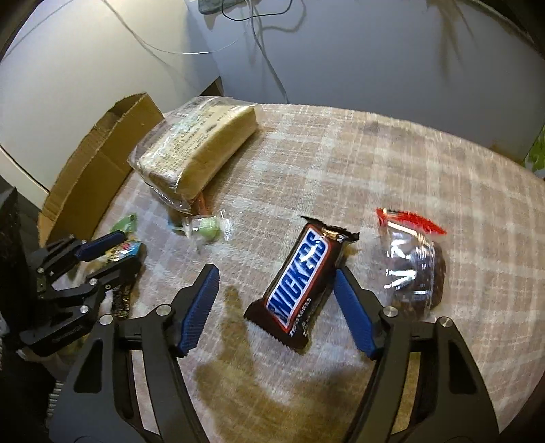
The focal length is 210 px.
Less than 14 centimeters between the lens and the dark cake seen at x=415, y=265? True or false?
True.
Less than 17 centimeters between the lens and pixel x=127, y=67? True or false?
False.
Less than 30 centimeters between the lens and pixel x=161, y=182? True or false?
True.
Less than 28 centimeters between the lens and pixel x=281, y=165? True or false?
True.
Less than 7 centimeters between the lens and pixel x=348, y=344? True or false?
False.
